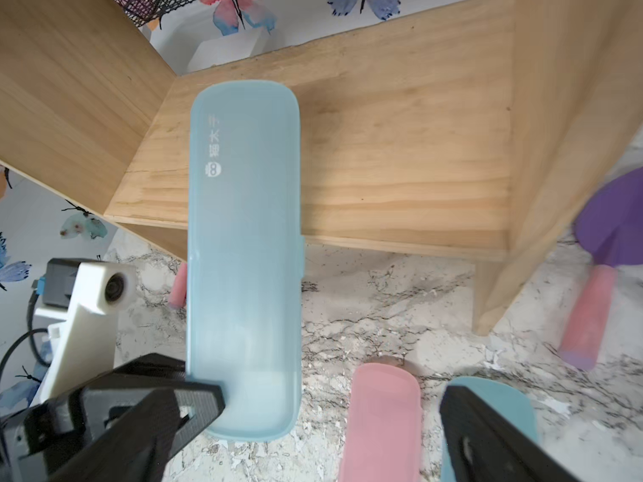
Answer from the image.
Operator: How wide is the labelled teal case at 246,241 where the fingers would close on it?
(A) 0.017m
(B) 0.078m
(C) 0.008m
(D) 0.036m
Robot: (B) 0.078m
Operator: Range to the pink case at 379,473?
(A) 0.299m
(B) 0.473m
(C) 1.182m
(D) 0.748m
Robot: (A) 0.299m
